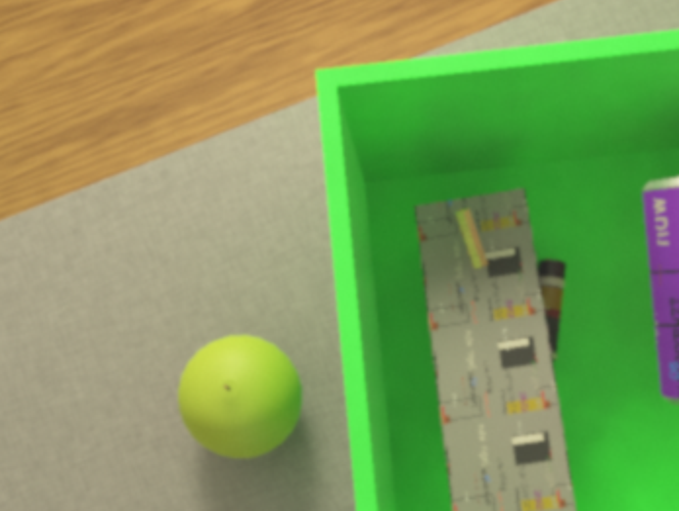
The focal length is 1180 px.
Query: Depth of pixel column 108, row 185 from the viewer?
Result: 0.831 meters
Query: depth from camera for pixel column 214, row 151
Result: 0.829 meters
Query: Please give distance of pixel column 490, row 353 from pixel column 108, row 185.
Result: 0.305 meters
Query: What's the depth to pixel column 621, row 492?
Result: 0.738 meters
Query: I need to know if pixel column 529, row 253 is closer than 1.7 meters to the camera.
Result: yes
